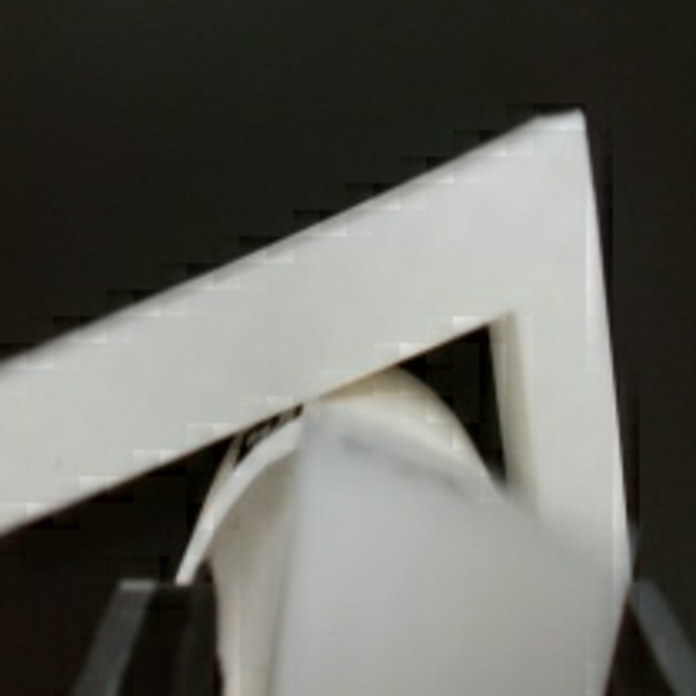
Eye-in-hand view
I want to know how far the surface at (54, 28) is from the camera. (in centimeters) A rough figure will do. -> Around 14cm
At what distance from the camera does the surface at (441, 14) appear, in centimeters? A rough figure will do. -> Around 14cm
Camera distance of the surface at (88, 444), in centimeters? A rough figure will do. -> Around 12cm
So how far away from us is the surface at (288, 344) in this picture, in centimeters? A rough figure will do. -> Around 12cm
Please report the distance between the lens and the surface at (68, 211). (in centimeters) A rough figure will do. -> Around 15cm
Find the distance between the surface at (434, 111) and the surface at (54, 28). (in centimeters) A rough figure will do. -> Around 10cm
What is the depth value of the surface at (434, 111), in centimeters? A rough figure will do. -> Around 14cm
